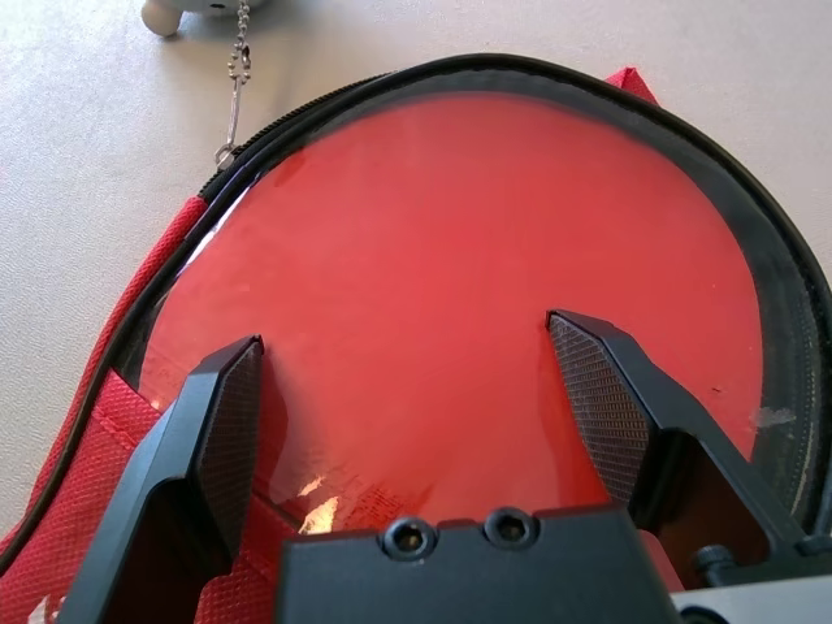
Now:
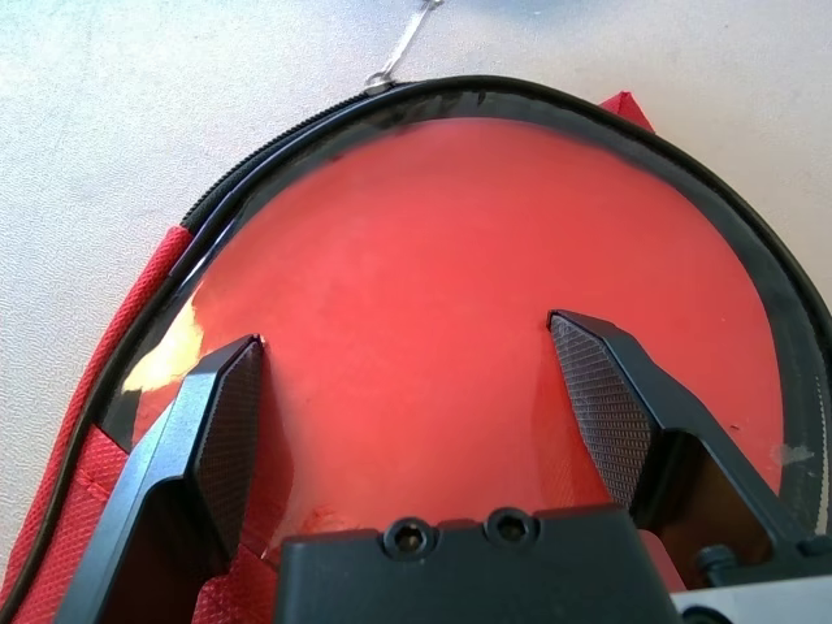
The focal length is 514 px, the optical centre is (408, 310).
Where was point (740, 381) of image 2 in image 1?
[738, 352]
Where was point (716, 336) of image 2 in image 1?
[716, 306]
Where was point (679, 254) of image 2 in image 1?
[681, 226]
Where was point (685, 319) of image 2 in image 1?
[684, 289]
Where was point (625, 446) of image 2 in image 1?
on the gripper
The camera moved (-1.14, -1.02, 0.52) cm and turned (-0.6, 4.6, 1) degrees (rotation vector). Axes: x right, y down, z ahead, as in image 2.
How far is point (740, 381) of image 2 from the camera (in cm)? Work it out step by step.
Match in image 1: (738, 352)
Lens distortion: small
Corrected for the turn = (738, 352) rotated by (0.6, -4.6, -1) degrees = (683, 340)
Shift in x = 683 − 740 = -57 px
Pixels from centre = 683 − 408 = 275 px
Depth = (focal length × move right − pixels from centre × move ahead) ÷ shift = (514 × (-1.14) − 275 × 0.52) ÷ (-57) = (-585.96 − 143) ÷ (-57) = -728.96 ÷ (-57) = 12.8 cm
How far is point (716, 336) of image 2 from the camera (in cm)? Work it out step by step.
Match in image 1: (716, 306)
Lens distortion: small
Corrected for the turn = (716, 306) rotated by (0.6, -4.6, -1) degrees = (662, 296)
Shift in x = 662 − 716 = -54 px
Pixels from centre = 662 − 408 = 254 px
Depth = (focal length × move right − pixels from centre × move ahead) ÷ shift = (514 × (-1.14) − 254 × 0.52) ÷ (-54) = (-585.96 − 132.08) ÷ (-54) = -718.04 ÷ (-54) = 13.3 cm
